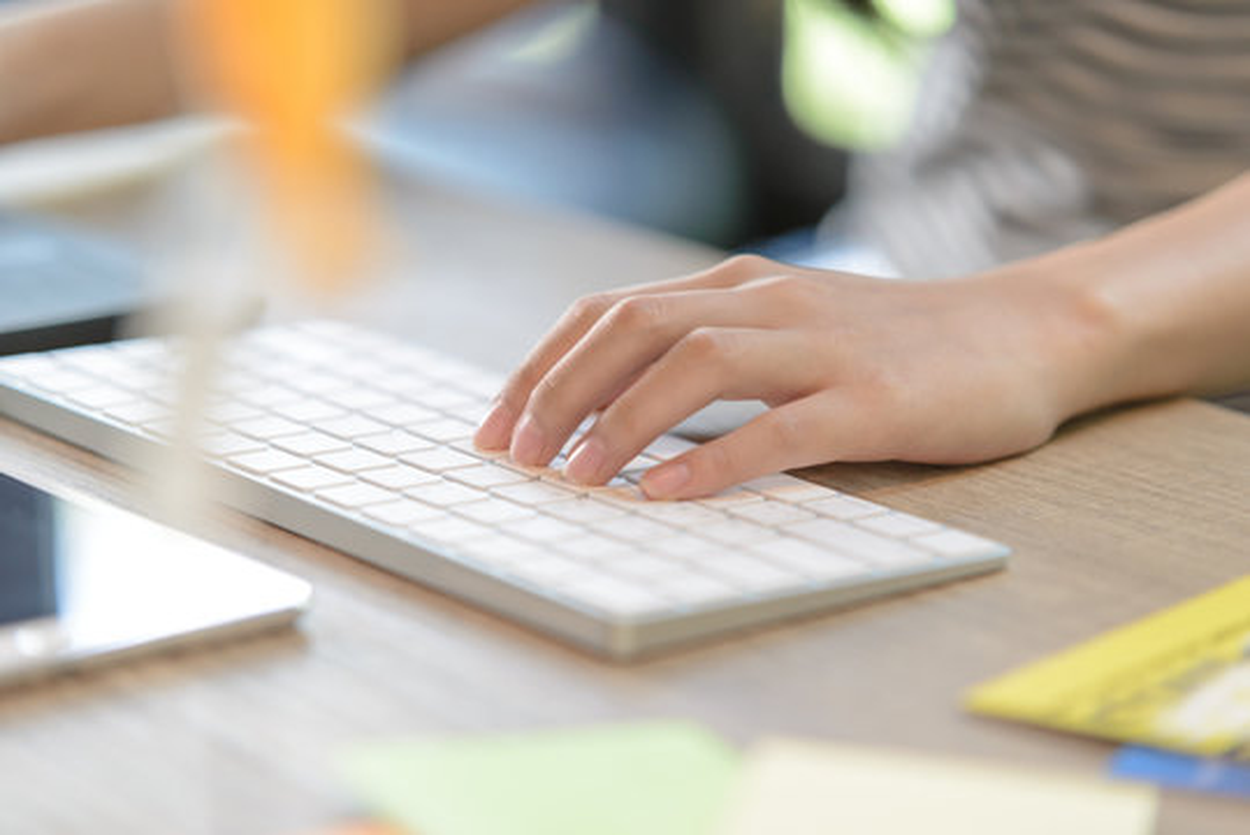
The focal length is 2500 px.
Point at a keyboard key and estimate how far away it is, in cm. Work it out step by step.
Pixel: (787, 488)
Endpoints: (743, 485), (829, 492)
Size in the image = √((829 - 743)² + (492 - 485)²) = 86 px
Actual size ≈ 2.1 cm
Depth = focal length × actual size / size in the image = 2500 × 2.1 / 86 = 61.0 cm
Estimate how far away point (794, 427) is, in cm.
62.0
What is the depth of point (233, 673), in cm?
51.8
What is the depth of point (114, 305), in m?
0.729
